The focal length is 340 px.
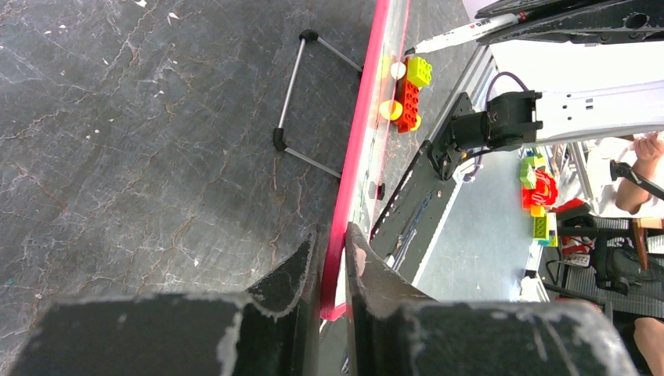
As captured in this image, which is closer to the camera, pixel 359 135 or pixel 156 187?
pixel 359 135

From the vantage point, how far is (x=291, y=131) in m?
0.382

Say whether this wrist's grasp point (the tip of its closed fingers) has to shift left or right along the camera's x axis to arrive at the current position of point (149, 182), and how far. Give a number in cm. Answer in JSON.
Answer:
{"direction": "left", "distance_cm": 15.4}

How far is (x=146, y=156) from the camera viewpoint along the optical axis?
27.8cm

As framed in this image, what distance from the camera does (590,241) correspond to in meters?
3.707

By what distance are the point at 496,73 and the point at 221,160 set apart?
29.20 inches

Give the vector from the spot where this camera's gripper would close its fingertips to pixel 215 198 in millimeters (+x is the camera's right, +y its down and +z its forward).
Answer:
(-112, -10, 167)

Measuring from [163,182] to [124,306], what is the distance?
281 mm

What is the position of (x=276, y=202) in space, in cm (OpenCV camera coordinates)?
(-6.6, 1.5, 36.3)

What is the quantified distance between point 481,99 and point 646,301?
3.969m

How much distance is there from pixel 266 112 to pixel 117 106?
138mm

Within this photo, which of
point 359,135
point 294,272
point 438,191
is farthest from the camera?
point 438,191

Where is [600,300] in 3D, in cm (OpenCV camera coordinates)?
(276.8, 117.4, 353.0)

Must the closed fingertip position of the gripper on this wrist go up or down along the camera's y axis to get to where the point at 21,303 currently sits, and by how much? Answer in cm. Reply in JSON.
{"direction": "down", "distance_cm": 5.7}

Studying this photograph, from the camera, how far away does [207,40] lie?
12.59 inches

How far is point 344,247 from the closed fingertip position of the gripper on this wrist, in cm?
3.6

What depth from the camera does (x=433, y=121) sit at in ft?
1.964

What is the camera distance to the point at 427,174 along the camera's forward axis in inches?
22.45

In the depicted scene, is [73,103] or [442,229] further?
[442,229]

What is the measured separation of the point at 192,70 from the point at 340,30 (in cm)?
21.9

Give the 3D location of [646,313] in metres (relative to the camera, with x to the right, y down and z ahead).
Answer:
(3.013, 1.217, 3.277)

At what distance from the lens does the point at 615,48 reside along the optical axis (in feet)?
2.221

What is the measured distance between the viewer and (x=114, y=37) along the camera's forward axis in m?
0.267

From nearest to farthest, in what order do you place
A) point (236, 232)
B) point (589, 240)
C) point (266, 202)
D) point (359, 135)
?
point (359, 135), point (236, 232), point (266, 202), point (589, 240)

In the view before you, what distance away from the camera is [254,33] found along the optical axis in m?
0.356

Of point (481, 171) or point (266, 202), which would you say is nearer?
point (266, 202)

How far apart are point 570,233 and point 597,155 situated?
2647 mm
